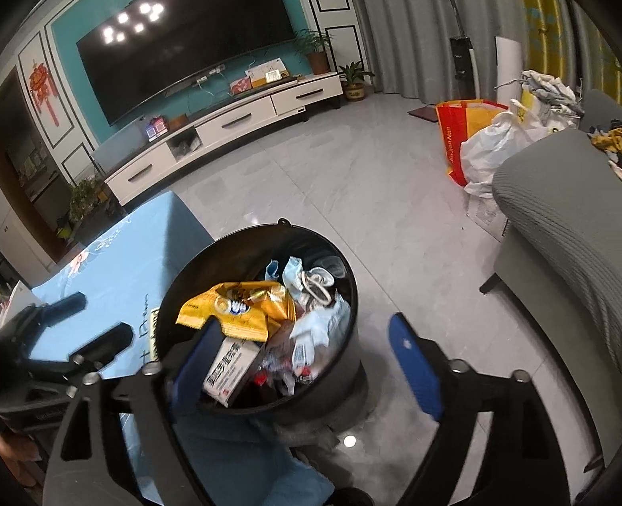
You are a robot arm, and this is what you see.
Relative to the camera, point <143, 186> is deeper than point <381, 305> by 0.9m.
Of the pair point <360, 142> and point <158, 373>, the one farther out is point <360, 142>.
Looking through the camera, point <249, 84> is about 1.6m away.
